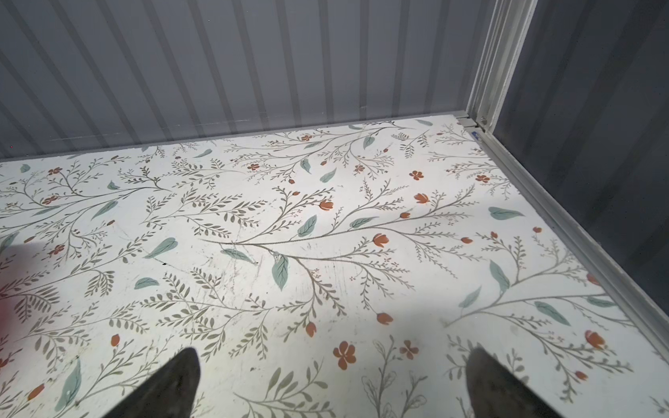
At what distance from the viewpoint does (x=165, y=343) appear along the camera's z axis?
20.5 cm

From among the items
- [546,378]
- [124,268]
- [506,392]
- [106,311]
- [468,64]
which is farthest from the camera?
[468,64]

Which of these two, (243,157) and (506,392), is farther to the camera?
(243,157)

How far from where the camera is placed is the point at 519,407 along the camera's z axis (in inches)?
2.89

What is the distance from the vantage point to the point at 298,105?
0.447 m

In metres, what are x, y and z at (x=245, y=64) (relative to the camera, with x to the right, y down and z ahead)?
(-0.132, -0.201, 0.400)

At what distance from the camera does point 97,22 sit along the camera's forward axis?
355mm

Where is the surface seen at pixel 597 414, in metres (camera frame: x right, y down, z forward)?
(0.155, 0.114, 0.158)

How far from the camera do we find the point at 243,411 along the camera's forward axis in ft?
0.561

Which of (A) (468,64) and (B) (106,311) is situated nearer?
(B) (106,311)

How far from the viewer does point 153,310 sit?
225 mm

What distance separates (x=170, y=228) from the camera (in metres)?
0.291

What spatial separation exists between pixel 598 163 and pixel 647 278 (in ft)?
0.363

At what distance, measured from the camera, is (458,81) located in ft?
1.437

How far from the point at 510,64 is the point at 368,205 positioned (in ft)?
1.023

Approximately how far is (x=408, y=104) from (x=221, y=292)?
0.395 metres

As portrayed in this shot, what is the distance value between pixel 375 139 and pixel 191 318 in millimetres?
302

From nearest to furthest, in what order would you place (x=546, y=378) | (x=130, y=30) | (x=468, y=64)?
1. (x=546, y=378)
2. (x=130, y=30)
3. (x=468, y=64)

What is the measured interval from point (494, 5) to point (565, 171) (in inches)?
9.29

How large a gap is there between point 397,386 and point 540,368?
95 mm

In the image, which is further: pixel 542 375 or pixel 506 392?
pixel 542 375

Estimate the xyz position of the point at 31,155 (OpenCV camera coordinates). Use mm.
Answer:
(-531, -88, 469)

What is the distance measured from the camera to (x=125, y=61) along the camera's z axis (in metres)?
0.386
